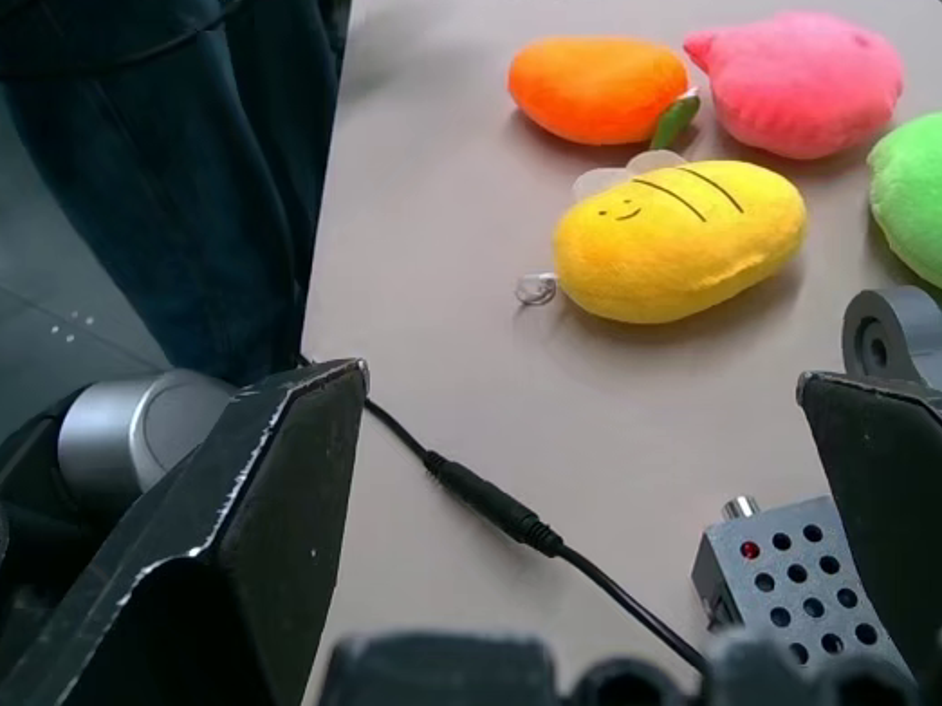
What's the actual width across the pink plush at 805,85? 94 mm
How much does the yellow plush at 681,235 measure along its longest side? 101 mm
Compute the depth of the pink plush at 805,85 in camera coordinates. 327 mm
